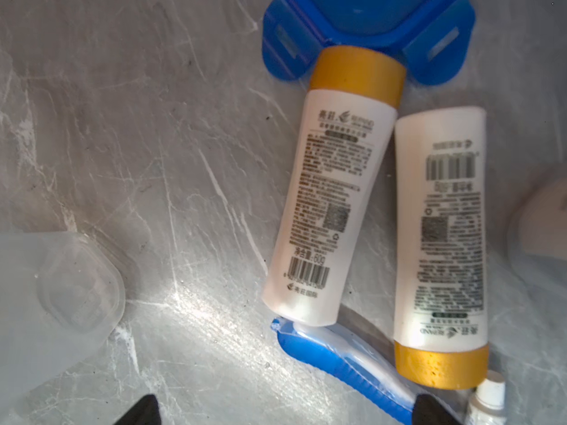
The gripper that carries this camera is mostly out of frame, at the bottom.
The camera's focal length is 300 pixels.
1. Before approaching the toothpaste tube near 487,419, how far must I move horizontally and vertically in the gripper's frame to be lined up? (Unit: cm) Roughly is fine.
Right by 10 centimetres; down by 5 centimetres
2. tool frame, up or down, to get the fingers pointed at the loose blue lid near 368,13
Up
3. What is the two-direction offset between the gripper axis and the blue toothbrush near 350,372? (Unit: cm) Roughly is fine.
Right by 3 centimetres; down by 4 centimetres
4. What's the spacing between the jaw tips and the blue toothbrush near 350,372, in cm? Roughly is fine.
7 centimetres
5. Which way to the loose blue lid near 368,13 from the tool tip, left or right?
Right
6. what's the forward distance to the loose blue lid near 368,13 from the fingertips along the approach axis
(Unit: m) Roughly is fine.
0.10 metres
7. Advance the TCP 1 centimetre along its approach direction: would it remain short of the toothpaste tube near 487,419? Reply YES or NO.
YES
